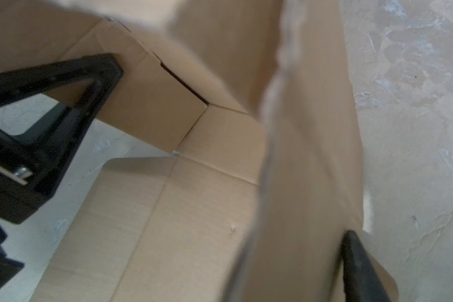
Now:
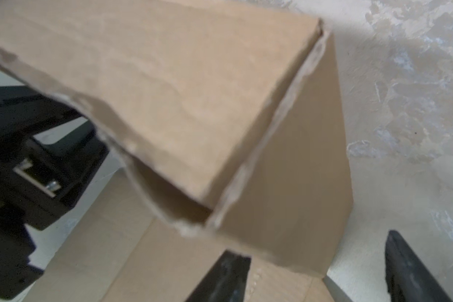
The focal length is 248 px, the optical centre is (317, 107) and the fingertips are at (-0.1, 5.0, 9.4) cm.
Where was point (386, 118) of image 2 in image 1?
[383, 66]
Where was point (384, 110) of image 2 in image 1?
[380, 59]
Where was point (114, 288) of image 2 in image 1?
[123, 285]
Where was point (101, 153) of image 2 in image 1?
[76, 134]
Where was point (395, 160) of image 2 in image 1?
[398, 107]
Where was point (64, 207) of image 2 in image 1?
[41, 197]
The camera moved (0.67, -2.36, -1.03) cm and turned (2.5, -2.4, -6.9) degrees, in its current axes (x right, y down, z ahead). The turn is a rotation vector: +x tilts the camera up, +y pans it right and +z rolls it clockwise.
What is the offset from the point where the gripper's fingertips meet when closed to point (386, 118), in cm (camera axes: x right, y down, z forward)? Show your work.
Same point in image 1: (383, 66)
Lens distortion: small, but non-square pixels can throw off triangulation
Estimated depth ≈ 21.1 cm
Right of the camera = (x − centre x) × depth / focal length = (386 − 317) × 21.1 / 248 = 5.9 cm
Down from the camera = (y − centre y) × depth / focal length = (118 − 107) × 21.1 / 248 = 0.9 cm
Offset = (right, down, depth) − fingertips = (5.9, 0.9, 21.1) − (-0.1, 5.0, 9.4) = (6.0, -4.1, 11.7) cm
Between the fingers? no
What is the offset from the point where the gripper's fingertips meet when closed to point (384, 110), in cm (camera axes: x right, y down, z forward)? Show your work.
Same point in image 1: (380, 59)
Lens distortion: small, but non-square pixels can throw off triangulation
Estimated depth ≈ 21.5 cm
Right of the camera = (x − centre x) × depth / focal length = (384 − 317) × 21.5 / 248 = 5.8 cm
Down from the camera = (y − centre y) × depth / focal length = (110 − 107) × 21.5 / 248 = 0.3 cm
Offset = (right, down, depth) − fingertips = (5.8, 0.3, 21.5) − (-0.1, 5.0, 9.4) = (5.9, -4.7, 12.1) cm
Between the fingers? no
